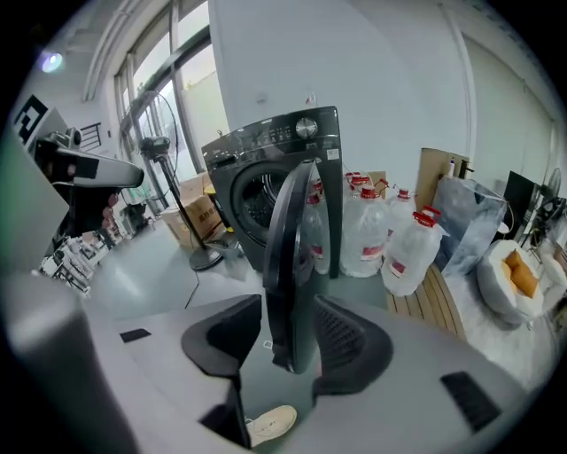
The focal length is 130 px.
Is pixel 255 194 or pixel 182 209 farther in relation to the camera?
pixel 182 209

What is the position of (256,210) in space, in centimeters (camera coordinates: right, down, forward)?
(-17.3, -9.7, 75.6)

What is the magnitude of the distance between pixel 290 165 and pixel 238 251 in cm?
95.8

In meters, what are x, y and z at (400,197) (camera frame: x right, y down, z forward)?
(0.810, -0.215, 0.771)

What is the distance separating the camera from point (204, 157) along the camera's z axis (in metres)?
0.560

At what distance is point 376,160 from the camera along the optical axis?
0.995 metres

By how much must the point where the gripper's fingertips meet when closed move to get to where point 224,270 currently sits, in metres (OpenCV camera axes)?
(-0.547, 0.327, 1.003)

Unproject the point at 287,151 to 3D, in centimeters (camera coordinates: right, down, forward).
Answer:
(0.3, -27.5, 44.5)

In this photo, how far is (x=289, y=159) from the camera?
1.514 feet

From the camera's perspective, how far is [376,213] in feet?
1.907

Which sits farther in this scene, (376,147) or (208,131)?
(208,131)

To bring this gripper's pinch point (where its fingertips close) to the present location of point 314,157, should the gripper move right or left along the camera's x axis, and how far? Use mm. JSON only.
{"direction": "right", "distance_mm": 104}

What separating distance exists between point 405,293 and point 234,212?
1.196m

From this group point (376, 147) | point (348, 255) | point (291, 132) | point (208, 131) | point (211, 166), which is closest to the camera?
point (291, 132)

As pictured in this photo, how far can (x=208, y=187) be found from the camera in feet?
4.268

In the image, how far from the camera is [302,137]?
408 mm

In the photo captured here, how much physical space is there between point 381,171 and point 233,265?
1.599 m

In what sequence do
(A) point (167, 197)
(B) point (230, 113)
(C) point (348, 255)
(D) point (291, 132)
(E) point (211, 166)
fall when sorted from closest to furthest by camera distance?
(D) point (291, 132) → (E) point (211, 166) → (C) point (348, 255) → (B) point (230, 113) → (A) point (167, 197)

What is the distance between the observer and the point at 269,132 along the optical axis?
422 millimetres

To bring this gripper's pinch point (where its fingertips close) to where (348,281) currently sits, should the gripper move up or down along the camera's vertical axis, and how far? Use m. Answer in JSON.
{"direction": "down", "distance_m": 0.296}

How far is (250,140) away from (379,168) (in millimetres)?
1159

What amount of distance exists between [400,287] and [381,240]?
38.7 cm

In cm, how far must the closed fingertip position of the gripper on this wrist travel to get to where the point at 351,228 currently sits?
62.6

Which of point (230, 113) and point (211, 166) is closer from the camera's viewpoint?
point (211, 166)

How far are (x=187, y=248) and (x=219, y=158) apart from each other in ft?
4.804

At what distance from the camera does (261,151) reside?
466 millimetres

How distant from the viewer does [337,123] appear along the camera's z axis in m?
0.362
